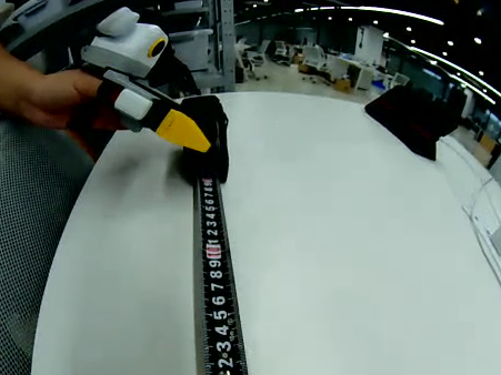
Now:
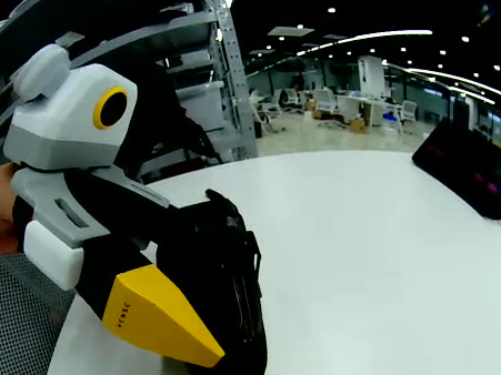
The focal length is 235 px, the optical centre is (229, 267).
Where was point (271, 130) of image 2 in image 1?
[253, 77]
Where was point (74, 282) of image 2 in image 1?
[144, 115]
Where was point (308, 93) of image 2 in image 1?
[297, 48]
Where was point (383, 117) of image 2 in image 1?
[372, 83]
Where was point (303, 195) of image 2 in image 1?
[264, 116]
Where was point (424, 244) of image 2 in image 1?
[346, 150]
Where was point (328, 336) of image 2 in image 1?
[266, 174]
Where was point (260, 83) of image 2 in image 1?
[249, 32]
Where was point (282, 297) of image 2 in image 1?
[241, 158]
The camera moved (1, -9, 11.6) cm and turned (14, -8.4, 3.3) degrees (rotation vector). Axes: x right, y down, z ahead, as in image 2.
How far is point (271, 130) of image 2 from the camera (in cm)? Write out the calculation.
Same point in image 1: (253, 77)
Lens distortion: too large to triangulate
Estimated depth ≈ 341.4 cm
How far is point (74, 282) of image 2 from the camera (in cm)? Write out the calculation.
Same point in image 1: (144, 115)
Lens distortion: too large to triangulate
Estimated depth ≈ 8.3 cm
